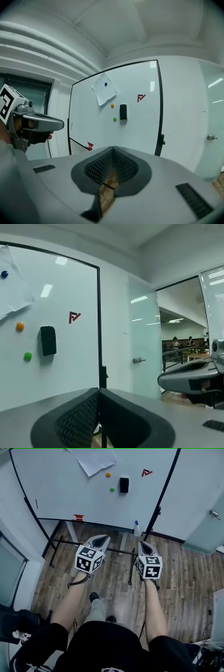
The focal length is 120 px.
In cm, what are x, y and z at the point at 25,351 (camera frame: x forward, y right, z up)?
(38.2, -33.0, -6.3)

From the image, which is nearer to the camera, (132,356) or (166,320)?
(132,356)

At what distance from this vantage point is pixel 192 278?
6.009 ft

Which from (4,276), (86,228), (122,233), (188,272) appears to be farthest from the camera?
(122,233)

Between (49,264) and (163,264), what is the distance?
8.264ft

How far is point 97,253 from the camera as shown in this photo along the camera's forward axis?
167.7 centimetres

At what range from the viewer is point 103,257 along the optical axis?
5.745 feet

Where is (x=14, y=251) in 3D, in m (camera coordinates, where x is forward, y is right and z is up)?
(0.338, -0.420, 0.373)

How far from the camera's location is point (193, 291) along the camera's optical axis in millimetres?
2040

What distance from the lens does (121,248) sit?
2.110 metres

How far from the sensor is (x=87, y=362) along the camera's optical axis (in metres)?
0.553

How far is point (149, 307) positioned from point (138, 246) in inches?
65.57

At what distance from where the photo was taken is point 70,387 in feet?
1.611

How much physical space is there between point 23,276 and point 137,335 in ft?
5.727

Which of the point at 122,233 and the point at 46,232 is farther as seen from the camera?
the point at 122,233

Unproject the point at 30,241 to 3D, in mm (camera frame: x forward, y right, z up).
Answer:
(975, -965, 1160)

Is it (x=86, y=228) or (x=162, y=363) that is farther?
(x=162, y=363)

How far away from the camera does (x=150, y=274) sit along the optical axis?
2.435 m

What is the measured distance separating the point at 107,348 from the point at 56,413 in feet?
4.759

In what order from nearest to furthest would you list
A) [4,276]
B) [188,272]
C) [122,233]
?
[4,276] < [188,272] < [122,233]

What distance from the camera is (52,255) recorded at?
45.5cm

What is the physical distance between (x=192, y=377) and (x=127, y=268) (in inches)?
95.65

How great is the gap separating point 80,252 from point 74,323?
58.45 inches
